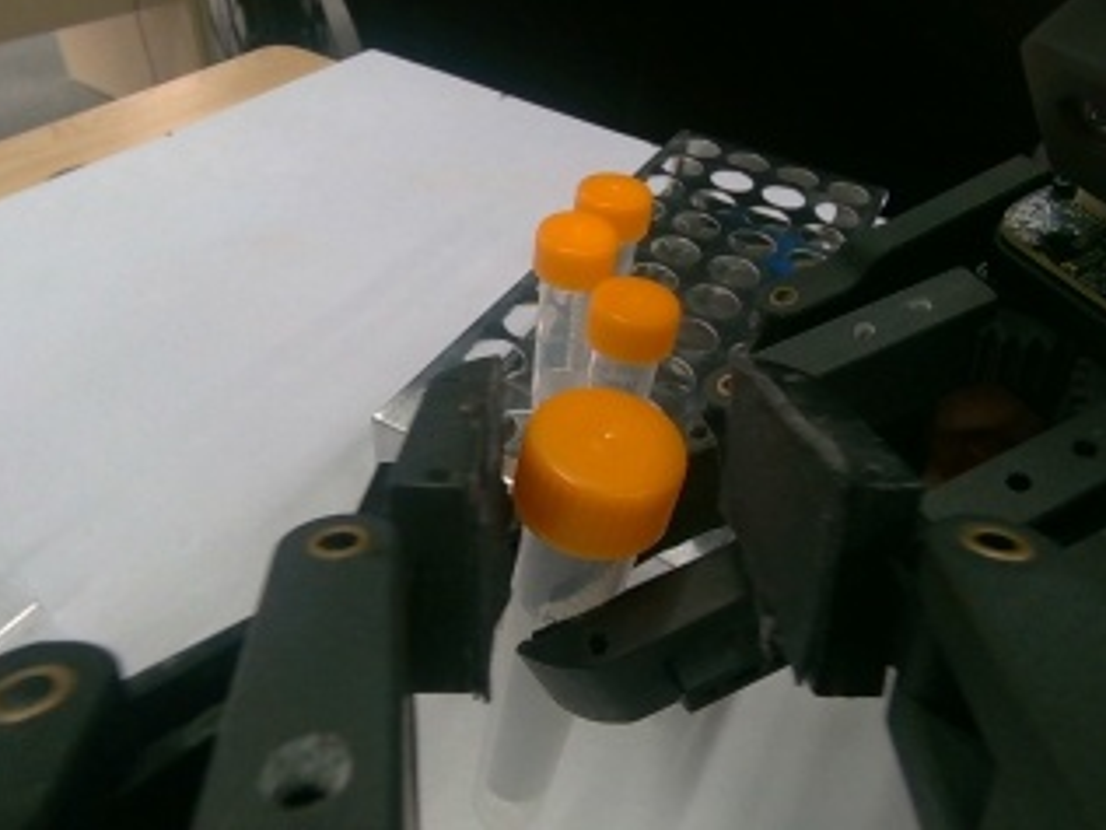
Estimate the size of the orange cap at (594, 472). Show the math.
True span: about 2.1 cm
Opposite edges: (519, 453), (675, 493)
Span in the image = sqrt((675 - 519)^2 + (493 - 453)^2) = 161 px
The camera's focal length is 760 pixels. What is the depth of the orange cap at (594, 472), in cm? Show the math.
Depth = focal length * true span / span in the image = 760 * 2.1 / 161 = 9.9 cm
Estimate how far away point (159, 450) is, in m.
0.29
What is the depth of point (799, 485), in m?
0.09
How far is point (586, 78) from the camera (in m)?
1.17
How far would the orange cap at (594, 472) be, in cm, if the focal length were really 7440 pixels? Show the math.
Depth = focal length * true span / span in the image = 7440 * 2.1 / 161 = 97.0 cm
